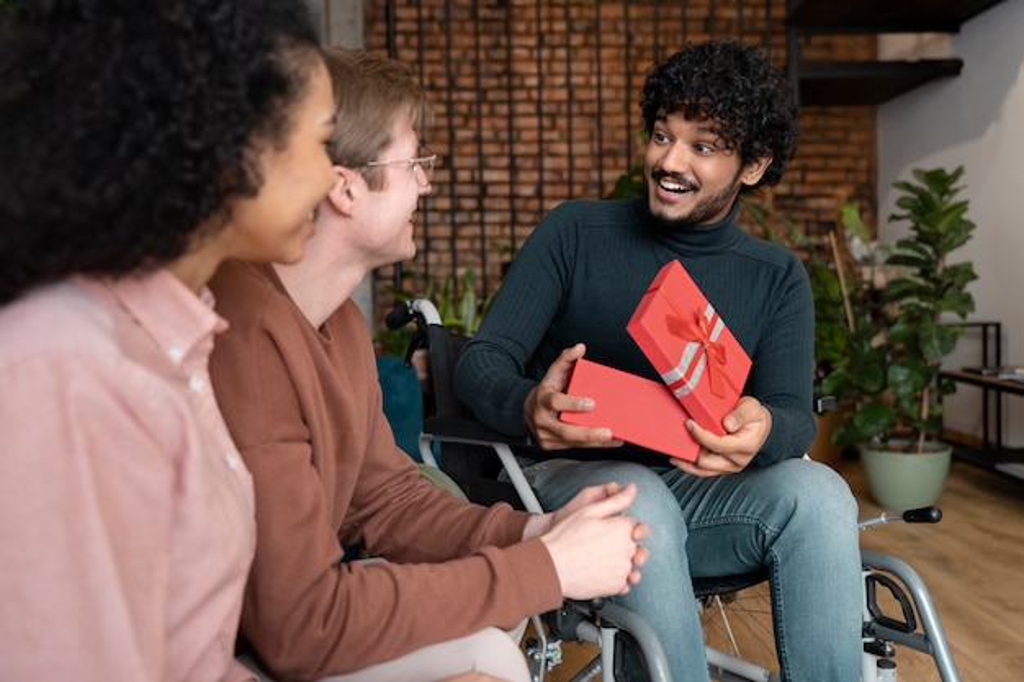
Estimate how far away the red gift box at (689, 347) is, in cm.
129.7
